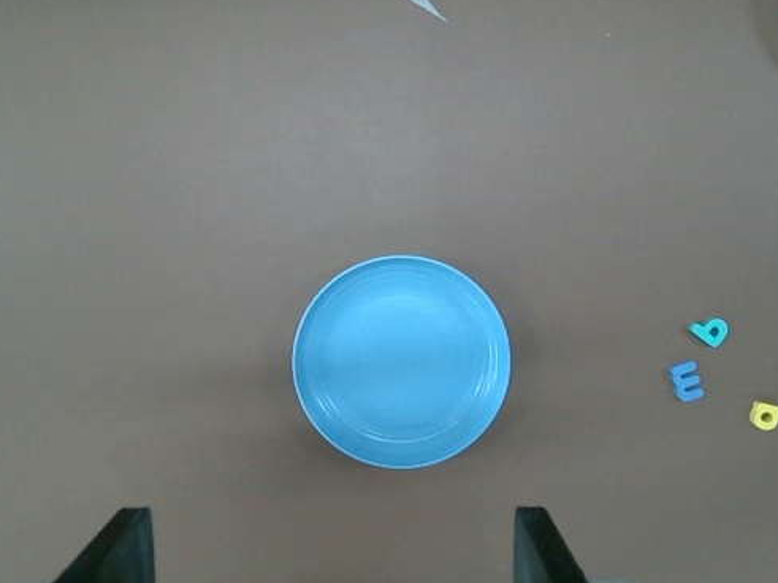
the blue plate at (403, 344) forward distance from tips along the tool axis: 411 mm
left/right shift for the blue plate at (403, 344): 37 mm to the right
